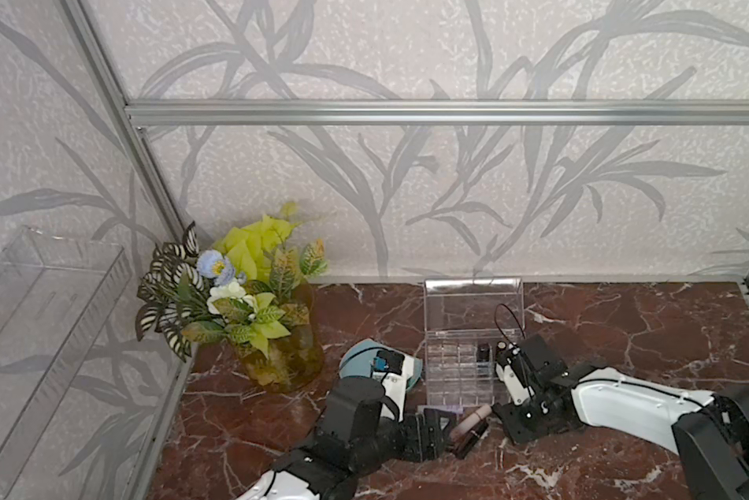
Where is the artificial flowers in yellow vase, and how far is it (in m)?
(247, 289), 0.903 m
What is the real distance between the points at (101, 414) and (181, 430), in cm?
12.7
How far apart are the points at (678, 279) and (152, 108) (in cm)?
106.1
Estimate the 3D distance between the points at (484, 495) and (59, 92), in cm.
87.3
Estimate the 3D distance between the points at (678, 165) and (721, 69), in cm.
17.8
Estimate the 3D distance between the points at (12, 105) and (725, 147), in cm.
110.1
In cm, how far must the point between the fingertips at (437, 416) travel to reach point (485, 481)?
16.7
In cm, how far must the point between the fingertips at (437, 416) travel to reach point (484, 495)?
17.4
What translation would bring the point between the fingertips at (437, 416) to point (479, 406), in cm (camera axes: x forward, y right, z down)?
16.5, 6.9, 0.8
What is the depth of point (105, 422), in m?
0.945
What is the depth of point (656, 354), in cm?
111.7
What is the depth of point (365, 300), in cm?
120.6
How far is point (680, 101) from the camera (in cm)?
97.5
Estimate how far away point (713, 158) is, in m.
1.061
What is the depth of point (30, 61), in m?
0.780
